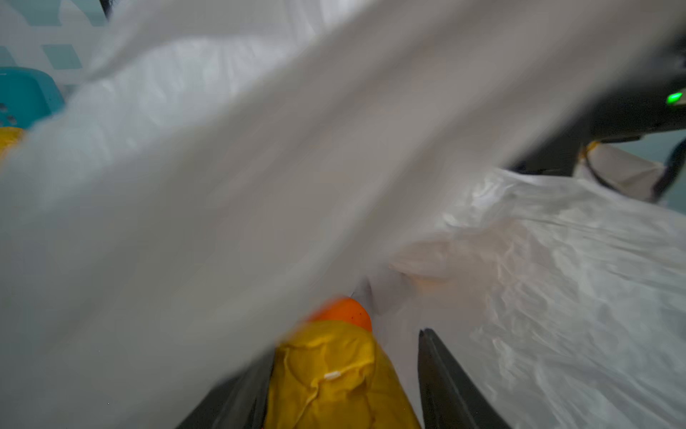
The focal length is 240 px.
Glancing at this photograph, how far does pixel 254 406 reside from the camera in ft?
0.197

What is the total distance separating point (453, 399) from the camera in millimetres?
57

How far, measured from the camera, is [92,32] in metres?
0.349

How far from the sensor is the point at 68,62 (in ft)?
1.146

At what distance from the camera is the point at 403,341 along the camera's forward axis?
24.2 centimetres

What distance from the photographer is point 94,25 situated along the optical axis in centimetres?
34.6

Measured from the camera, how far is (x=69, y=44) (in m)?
0.339
